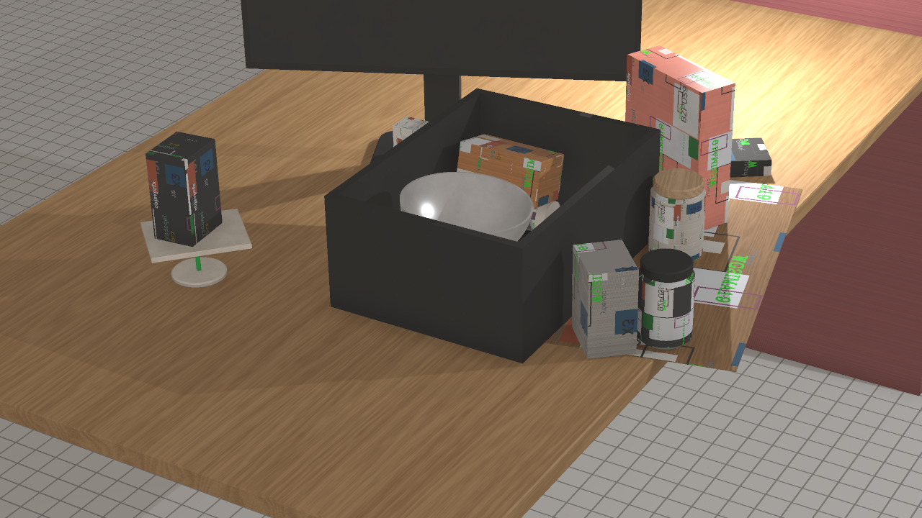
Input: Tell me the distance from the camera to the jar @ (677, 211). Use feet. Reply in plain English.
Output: From where the picture was taken, the jar @ (677, 211) is about 8.7 ft away.
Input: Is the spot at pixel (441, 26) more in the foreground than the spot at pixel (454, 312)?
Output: No.
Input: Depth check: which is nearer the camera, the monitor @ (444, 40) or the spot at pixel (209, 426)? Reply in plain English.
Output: In the depth comparison of the monitor @ (444, 40) and the spot at pixel (209, 426), the closer one is the spot at pixel (209, 426).
